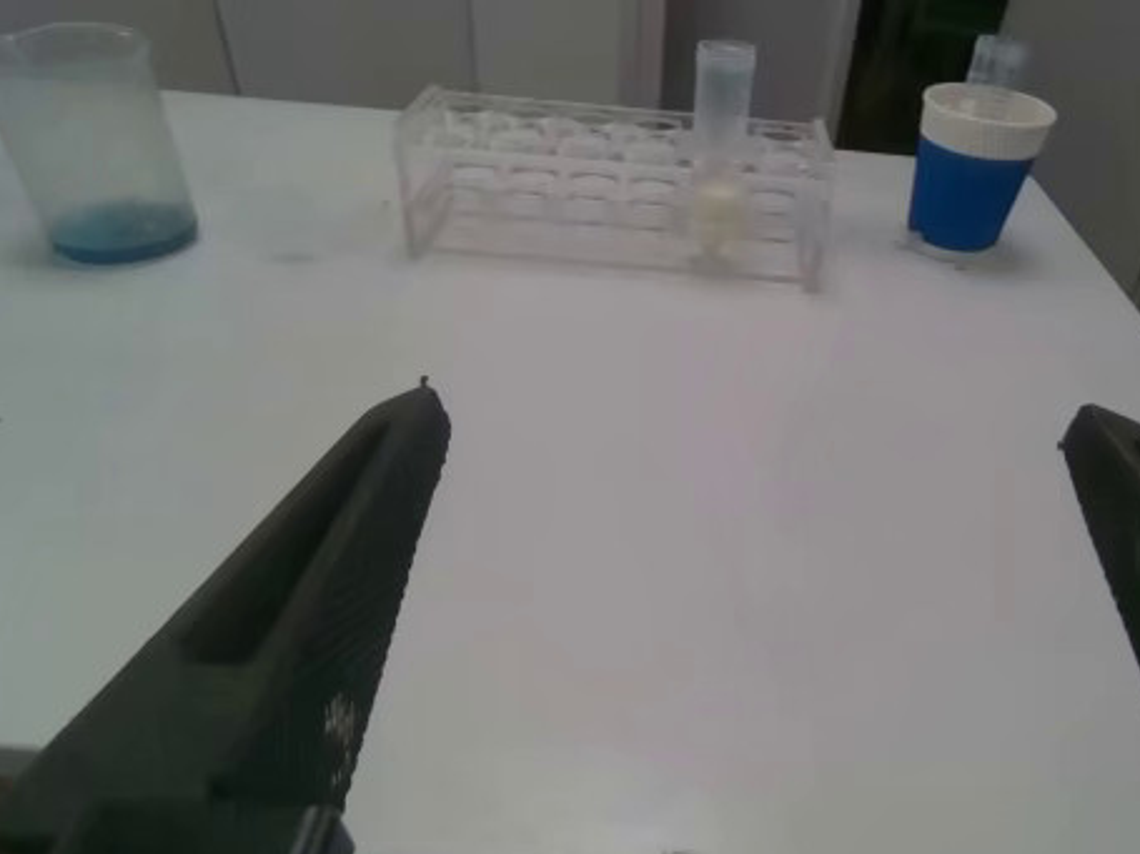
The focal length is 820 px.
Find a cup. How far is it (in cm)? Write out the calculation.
Pixel: (985, 123)
Opposite edges: (968, 250), (993, 87)
Apparent span = √((993 - 968)² + (250 - 87)²) = 165 px
Physical span ≈ 9.7 cm
Distance from the camera = focal length · physical span / apparent span = 820 · 9.7 / 165 = 48.2 cm
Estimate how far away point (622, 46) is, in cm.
102.2
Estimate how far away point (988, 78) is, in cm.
49.0
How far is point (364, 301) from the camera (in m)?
0.428
